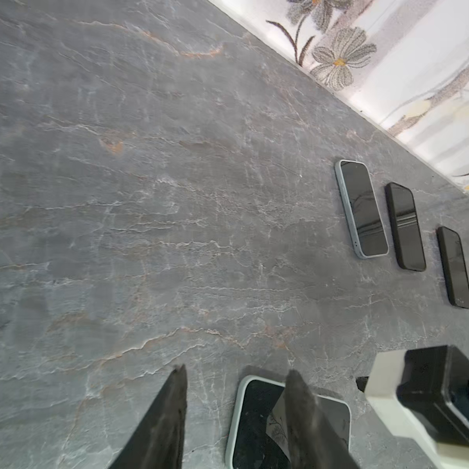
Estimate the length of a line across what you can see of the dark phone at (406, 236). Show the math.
Actual span ~ 14.9 cm
Edge pixels: (397, 184), (412, 270)
Span in the image = sqrt((412 - 397)**2 + (270 - 184)**2) = 87 px
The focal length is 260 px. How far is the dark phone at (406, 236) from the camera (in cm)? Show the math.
Distance = focal length * actual span / span in the image = 260 * 14.9 / 87 = 44.5 cm
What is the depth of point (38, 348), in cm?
18.7
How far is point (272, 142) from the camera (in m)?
0.366
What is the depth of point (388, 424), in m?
0.141
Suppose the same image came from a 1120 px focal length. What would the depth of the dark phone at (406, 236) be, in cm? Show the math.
Distance = focal length * actual span / span in the image = 1120 * 14.9 / 87 = 191.8 cm
